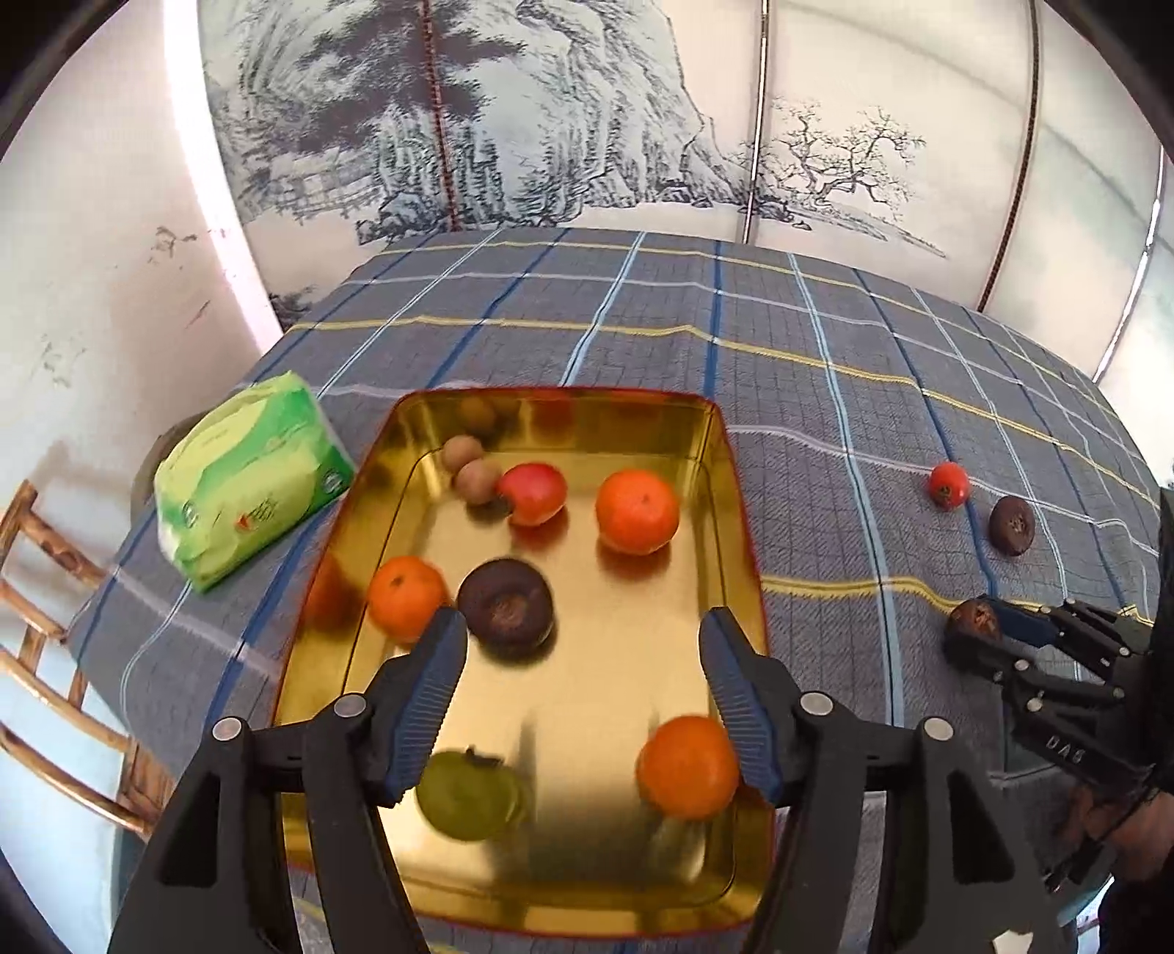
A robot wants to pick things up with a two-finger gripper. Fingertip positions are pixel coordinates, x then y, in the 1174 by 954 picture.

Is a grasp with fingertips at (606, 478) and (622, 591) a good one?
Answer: Yes

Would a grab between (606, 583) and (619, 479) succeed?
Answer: Yes

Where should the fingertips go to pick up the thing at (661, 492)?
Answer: [[580, 532], [690, 528]]

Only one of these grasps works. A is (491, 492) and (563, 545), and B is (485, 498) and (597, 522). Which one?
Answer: A

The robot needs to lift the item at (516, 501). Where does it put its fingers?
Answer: [[472, 535], [591, 476]]

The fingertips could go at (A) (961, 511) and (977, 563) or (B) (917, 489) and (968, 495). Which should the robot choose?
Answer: B

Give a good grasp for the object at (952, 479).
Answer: [[917, 467], [969, 517]]

